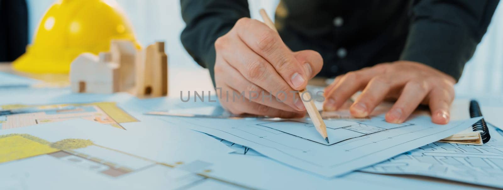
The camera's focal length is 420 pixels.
The nearer to the camera, of point (x=430, y=65) and the wooden pencil at (x=304, y=93), is the wooden pencil at (x=304, y=93).
The camera's distance to the blueprint at (x=341, y=138) comes out to 44.2 centimetres.
The camera sees point (x=272, y=78) at a depth of 52.1 centimetres.
Point (x=215, y=11) sits 71.8 centimetres from the camera.
Seen from the camera, point (x=366, y=103) lies at a depth of 58.2 centimetres.
